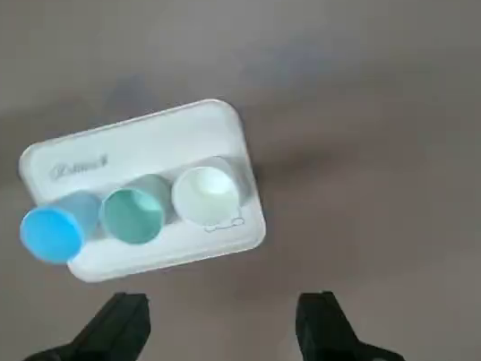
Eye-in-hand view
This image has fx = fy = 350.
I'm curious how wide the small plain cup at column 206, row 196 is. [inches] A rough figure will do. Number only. 4
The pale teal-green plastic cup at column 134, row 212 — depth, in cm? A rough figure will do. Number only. 47
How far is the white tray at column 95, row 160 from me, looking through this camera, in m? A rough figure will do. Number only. 0.48
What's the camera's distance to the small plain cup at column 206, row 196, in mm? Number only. 491
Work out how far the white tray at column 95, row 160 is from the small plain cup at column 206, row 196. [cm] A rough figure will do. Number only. 16
